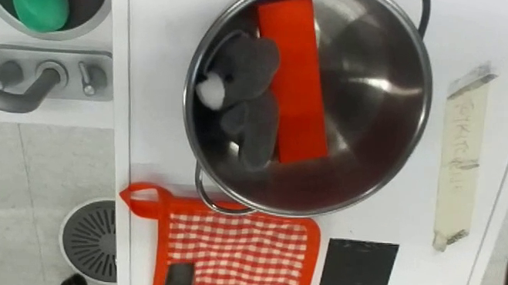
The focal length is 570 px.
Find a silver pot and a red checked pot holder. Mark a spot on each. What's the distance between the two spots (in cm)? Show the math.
Silver pot: pixel (376, 78), depth: about 30.6 cm
Red checked pot holder: pixel (253, 251), depth: about 37.0 cm
Gap in the image plane: about 11.8 cm
Depth gap = 37.0 - 30.6 = 6.4 cm
Straight-line distance = sqrt(gap in the image plane^2 + depth gap^2) = sqrt(11.8^2 + 6.4^2) = 13.4 cm
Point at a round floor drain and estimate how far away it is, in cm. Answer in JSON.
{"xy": [88, 243], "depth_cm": 129.4}
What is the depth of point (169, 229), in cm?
35.7
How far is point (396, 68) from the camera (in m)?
0.29
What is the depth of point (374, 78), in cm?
30.7
